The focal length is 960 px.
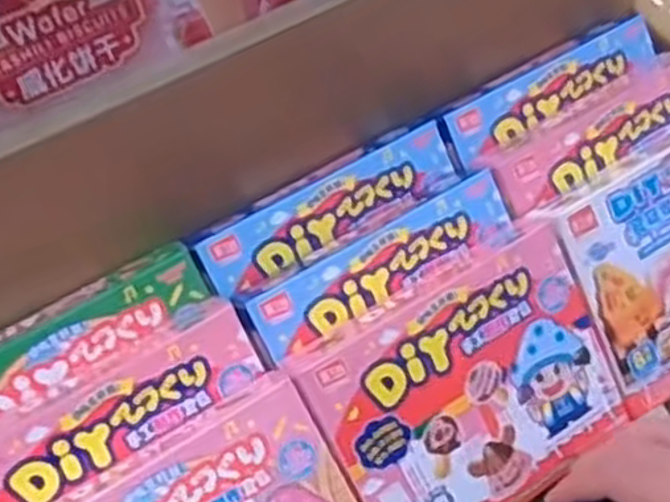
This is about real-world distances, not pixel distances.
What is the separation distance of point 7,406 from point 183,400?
84 mm

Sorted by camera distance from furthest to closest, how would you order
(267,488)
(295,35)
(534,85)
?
(295,35), (534,85), (267,488)

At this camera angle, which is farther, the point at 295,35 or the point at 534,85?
the point at 295,35

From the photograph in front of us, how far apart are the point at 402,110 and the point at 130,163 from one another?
6.24 inches

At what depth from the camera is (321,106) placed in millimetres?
578

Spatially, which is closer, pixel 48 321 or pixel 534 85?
pixel 48 321

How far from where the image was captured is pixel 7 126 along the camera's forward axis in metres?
0.44

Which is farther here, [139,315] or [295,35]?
[295,35]

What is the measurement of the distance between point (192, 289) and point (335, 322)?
0.07 meters

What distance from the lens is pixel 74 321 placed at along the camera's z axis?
47.4 centimetres

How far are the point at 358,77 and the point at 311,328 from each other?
180mm

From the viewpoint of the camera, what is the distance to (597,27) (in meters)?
0.59

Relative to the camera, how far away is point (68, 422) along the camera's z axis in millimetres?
442

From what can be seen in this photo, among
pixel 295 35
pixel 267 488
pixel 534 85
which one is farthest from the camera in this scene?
pixel 295 35

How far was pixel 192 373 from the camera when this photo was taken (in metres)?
0.46

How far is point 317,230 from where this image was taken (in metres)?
0.51

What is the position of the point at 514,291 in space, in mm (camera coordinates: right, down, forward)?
(90, 20, 479)

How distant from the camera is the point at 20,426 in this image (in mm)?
444

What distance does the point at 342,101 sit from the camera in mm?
577

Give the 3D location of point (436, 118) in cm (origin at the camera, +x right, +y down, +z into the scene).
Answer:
(5.7, -7.4, 53.9)

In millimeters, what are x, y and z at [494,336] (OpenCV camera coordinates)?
(80, 43, 476)

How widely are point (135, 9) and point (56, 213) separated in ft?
0.48

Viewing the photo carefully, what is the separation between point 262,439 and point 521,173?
20.1 cm
